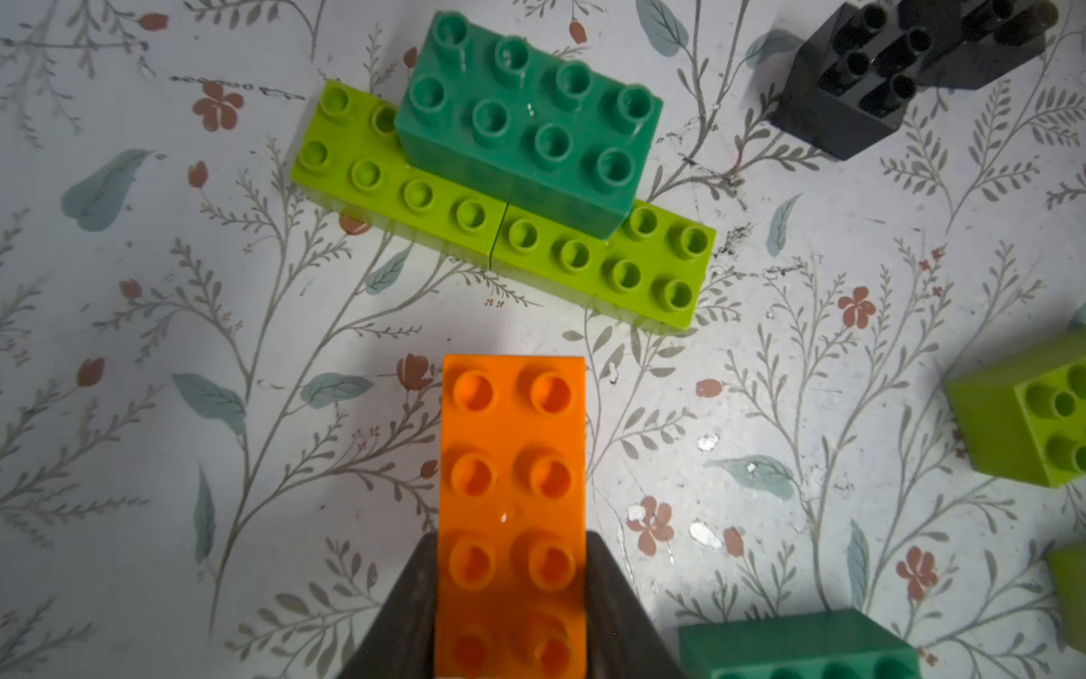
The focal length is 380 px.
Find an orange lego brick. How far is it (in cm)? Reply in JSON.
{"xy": [511, 524], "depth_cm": 7.7}
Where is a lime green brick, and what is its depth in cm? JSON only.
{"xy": [352, 171], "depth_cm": 11.2}
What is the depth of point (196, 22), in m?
0.129
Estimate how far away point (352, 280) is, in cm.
12.6
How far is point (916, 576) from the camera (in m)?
0.129
